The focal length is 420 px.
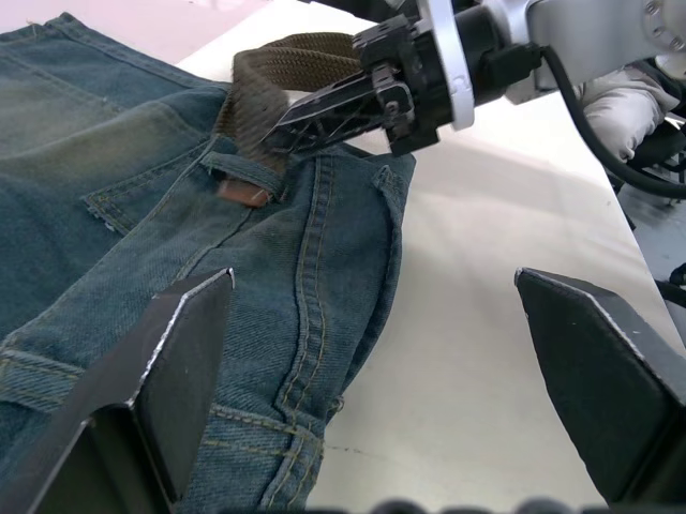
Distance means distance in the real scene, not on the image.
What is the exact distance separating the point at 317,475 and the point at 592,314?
11.7cm

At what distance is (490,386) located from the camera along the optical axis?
0.190 meters

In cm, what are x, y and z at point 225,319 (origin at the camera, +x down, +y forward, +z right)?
(1.5, 9.7, -2.7)

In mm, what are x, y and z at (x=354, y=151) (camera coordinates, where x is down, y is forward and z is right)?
(-70, 285, 7)

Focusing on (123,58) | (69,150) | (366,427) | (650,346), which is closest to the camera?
(650,346)

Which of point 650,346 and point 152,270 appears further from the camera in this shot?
point 152,270

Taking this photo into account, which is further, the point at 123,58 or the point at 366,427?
the point at 123,58

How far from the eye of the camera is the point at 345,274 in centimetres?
20.4

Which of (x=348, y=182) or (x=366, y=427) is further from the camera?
(x=348, y=182)

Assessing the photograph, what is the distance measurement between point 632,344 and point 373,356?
135 millimetres

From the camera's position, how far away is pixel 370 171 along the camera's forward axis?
0.257 m

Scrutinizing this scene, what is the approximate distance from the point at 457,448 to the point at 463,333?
5.9 cm

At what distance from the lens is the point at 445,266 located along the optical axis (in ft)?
0.804

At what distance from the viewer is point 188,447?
0.237 feet

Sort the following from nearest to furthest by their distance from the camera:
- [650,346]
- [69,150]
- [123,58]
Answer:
[650,346]
[69,150]
[123,58]

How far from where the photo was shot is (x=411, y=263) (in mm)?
242

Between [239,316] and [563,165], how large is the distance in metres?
0.320

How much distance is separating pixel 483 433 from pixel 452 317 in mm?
60

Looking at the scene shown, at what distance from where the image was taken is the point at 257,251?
0.638 feet

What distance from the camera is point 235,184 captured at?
23.1 centimetres

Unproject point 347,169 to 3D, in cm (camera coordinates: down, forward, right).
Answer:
(-5.1, 25.3, 0.2)

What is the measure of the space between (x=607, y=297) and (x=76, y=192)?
0.230 metres

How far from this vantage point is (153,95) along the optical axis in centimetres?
31.2
